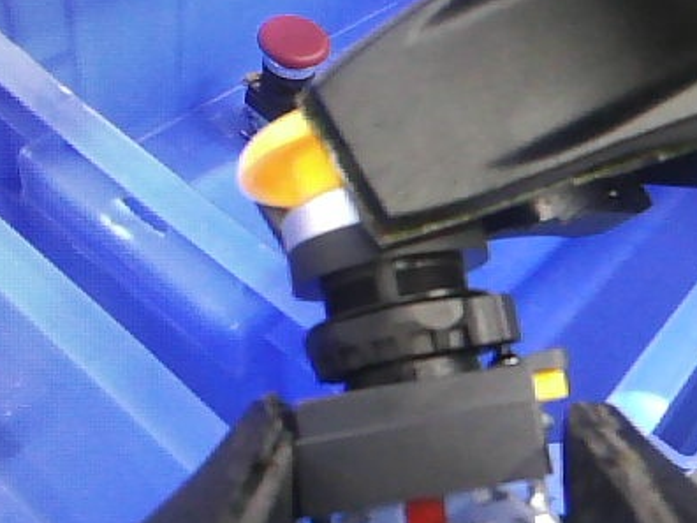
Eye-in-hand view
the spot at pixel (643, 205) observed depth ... 18cm
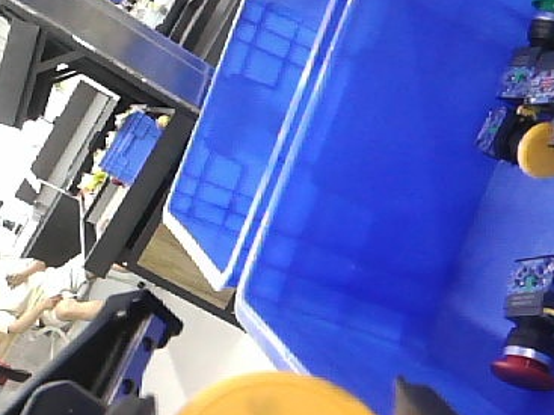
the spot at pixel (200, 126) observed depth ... 100cm
